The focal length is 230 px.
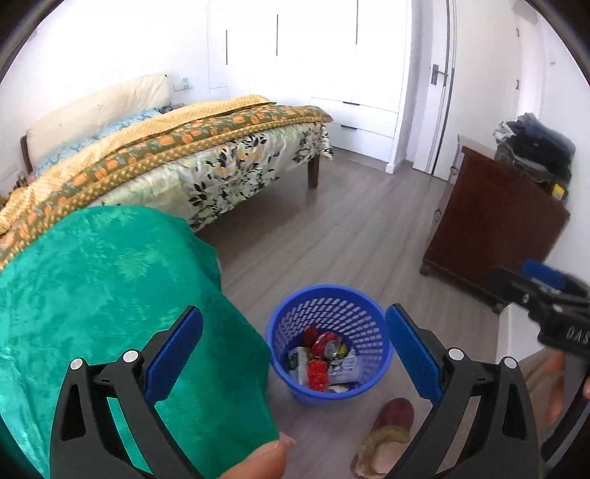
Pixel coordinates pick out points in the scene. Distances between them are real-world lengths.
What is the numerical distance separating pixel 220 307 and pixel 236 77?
266.4 cm

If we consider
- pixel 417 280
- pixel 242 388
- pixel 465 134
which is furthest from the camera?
pixel 465 134

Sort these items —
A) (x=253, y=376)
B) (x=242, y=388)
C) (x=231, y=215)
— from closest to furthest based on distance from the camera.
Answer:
(x=242, y=388)
(x=253, y=376)
(x=231, y=215)

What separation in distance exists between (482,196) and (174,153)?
1001mm

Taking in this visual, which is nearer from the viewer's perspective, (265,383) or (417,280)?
(265,383)

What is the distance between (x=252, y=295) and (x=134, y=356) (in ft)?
2.421

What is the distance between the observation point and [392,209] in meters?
1.241

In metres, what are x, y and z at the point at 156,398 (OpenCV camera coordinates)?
(-0.048, 0.053, 0.054)

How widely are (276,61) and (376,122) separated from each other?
1.129 metres

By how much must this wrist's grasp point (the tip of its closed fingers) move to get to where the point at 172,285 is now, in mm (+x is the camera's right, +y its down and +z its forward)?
(-134, 7, 91)

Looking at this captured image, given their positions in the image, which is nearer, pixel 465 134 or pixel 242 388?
pixel 242 388

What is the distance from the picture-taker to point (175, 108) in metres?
1.899

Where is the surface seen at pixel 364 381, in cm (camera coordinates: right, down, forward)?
(15.4, 29.5, 41.5)

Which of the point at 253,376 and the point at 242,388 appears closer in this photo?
the point at 242,388

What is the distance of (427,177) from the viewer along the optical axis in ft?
5.553

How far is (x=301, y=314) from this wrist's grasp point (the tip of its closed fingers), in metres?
0.420

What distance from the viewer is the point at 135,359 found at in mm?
59

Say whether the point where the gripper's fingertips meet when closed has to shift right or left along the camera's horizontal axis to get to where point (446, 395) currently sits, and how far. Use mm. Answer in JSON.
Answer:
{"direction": "right", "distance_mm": 46}

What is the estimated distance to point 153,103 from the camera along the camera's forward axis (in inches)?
65.23

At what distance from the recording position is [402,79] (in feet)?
3.825

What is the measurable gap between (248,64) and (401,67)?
60.99 inches

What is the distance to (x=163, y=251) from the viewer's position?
26.1 cm

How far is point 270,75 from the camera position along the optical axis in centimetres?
172.8

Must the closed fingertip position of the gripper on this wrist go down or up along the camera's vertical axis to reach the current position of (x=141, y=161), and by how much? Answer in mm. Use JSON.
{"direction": "up", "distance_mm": 280}

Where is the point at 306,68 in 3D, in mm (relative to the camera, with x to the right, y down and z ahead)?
(108, -1552, 1509)

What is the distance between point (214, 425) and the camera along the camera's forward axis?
5.03 inches

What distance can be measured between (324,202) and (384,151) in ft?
2.736
